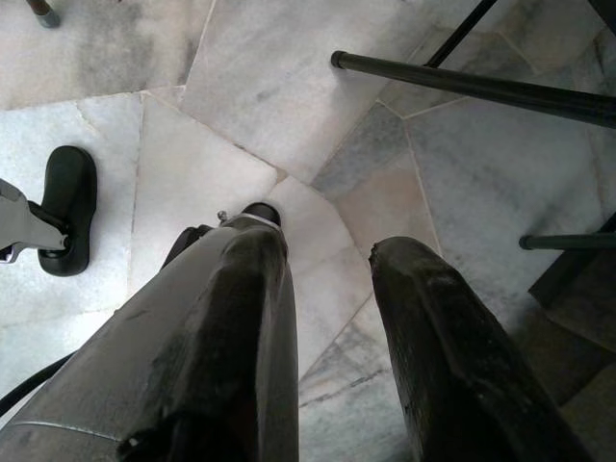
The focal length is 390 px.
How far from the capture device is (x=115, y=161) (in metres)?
0.591

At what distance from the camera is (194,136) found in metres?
0.594

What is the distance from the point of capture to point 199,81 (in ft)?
1.912

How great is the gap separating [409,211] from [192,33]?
435 mm

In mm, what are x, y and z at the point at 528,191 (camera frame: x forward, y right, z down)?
(639, 384, -59)

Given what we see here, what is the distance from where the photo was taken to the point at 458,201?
63.4cm

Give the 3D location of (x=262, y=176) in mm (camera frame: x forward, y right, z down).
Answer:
(609, -62, -78)

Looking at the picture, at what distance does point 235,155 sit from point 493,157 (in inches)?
16.58

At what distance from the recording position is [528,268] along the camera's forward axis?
2.153ft

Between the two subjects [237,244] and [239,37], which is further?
[239,37]

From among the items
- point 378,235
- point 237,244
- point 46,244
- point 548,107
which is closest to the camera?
point 237,244

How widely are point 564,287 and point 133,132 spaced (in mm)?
706

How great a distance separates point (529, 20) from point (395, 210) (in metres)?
0.367

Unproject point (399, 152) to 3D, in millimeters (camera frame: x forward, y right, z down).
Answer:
(618, 159, -118)

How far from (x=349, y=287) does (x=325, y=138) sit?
0.811 ft

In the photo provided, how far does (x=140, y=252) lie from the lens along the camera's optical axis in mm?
611

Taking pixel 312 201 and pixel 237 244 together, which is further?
pixel 312 201

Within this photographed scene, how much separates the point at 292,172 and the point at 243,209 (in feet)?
0.319

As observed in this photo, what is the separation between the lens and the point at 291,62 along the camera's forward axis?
0.587m

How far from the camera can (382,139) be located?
61.3cm

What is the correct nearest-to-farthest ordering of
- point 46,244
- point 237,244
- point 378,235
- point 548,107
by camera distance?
1. point 237,244
2. point 548,107
3. point 46,244
4. point 378,235

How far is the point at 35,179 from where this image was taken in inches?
23.17

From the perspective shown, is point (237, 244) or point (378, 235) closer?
point (237, 244)
